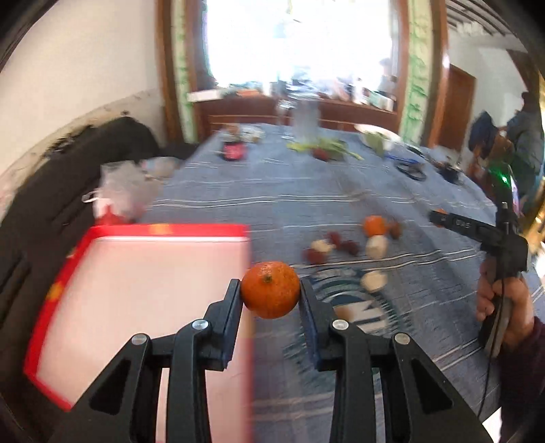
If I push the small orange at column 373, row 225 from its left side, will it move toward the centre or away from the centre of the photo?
away from the centre
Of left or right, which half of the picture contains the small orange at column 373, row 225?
right
